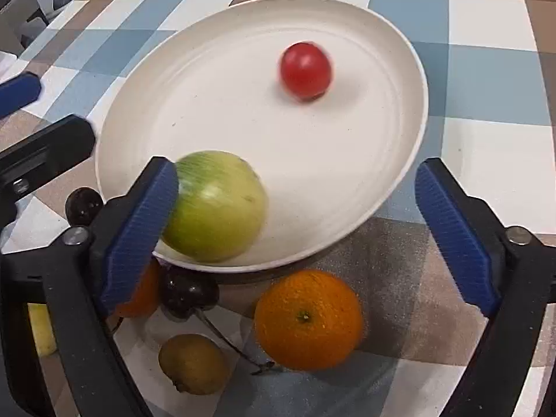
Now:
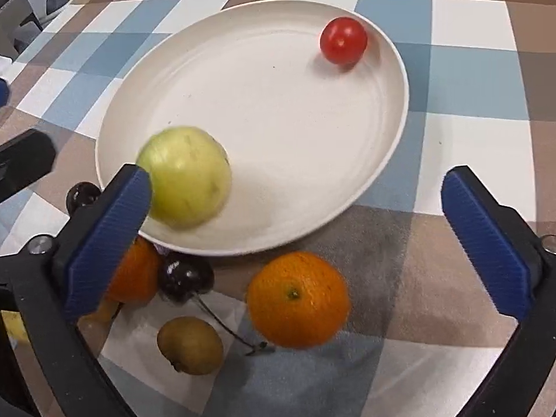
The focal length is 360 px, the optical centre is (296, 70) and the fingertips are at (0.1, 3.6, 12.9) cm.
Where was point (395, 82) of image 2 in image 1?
[413, 83]
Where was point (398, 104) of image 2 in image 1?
[417, 108]
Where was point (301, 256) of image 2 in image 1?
[313, 276]
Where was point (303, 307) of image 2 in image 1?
[314, 330]
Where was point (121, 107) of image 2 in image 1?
[125, 106]
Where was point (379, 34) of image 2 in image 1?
[395, 33]
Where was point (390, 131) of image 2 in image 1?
[409, 138]
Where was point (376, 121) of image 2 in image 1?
[393, 126]
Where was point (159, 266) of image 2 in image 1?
[161, 281]
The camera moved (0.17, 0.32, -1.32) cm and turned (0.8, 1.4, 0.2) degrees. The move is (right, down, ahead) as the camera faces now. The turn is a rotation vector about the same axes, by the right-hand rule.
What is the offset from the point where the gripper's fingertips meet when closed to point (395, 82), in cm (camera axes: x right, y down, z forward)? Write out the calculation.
Match in image 1: (413, 83)
Lens distortion: small
With the camera's turn undone = (413, 83) rotated by (-0.8, -1.4, -0.2) degrees = (403, 88)
Parallax in x = 403 − 395 = 8 px, too small to triangulate
Depth ≈ 20.3 cm
Right of the camera = (x − centre x) × depth / focal length = (395 − 296) × 20.3 / 360 = 5.6 cm
Down from the camera = (y − centre y) × depth / focal length = (82 − 70) × 20.3 / 360 = 0.7 cm
Offset = (right, down, depth) − fingertips = (5.6, 0.7, 20.3) − (0.1, 3.6, 12.9) = (5.5, -2.9, 7.4) cm
Between the fingers? no
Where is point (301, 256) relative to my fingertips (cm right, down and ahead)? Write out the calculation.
Match in image 1: (313, 276)
Lens distortion: too large to triangulate
Depth ≈ 13.1 cm
Right of the camera ≈ 0.2 cm
Down from the camera ≈ 7.5 cm
Offset = (right, down, depth) − fingertips = (0.2, 7.5, 13.1) − (0.1, 3.6, 12.9) = (0.1, 3.9, 0.2) cm
Between the fingers? no
